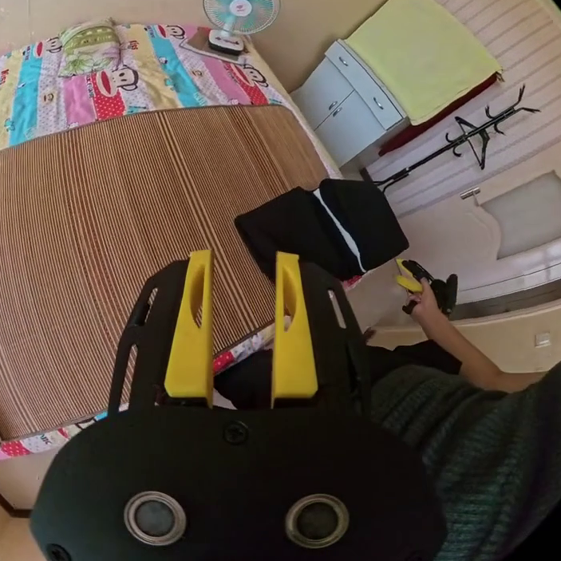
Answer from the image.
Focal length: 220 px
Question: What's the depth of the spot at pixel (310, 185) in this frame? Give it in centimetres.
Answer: 91.7 cm

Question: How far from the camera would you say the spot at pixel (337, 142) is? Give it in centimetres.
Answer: 185.7 cm

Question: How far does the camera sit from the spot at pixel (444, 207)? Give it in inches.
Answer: 71.8 in

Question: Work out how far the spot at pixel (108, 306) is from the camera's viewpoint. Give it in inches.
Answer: 18.7 in

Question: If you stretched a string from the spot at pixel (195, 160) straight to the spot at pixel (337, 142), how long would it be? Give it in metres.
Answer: 1.707 m

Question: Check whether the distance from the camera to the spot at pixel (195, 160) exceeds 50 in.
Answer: No

